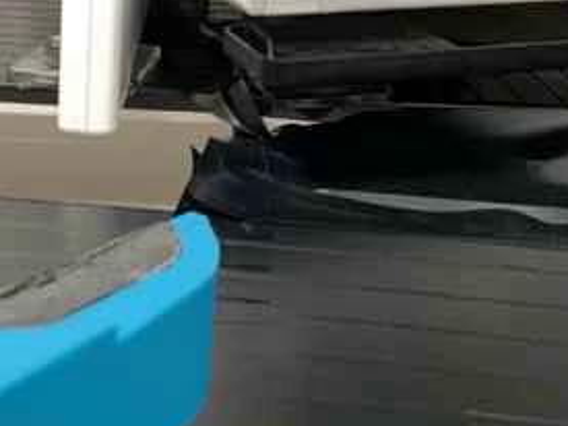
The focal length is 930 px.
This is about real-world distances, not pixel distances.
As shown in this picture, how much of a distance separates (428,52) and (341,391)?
0.155m

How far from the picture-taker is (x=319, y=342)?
22.6 centimetres

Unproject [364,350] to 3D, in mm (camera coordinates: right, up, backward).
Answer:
(19, -32, -226)

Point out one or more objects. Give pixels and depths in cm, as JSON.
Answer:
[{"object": "crumpled black sheeting", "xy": [505, 166], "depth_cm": 35.0}]

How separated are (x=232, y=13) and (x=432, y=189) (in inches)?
4.62

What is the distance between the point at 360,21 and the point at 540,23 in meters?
0.077

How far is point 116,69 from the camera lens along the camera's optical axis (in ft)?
0.959

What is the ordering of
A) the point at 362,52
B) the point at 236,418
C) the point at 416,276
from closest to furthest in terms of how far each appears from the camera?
the point at 236,418, the point at 416,276, the point at 362,52

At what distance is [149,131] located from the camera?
34.9 cm

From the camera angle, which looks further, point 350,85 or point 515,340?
point 350,85

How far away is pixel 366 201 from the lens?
0.305 m

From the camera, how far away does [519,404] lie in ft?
0.704

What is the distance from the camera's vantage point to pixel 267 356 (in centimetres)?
21.9

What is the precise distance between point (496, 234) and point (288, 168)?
0.069m

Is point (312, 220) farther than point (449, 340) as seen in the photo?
Yes

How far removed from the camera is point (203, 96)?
0.358m

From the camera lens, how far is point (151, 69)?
14.82 inches

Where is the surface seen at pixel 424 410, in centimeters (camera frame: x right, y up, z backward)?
(2.9, -4.2, -20.8)
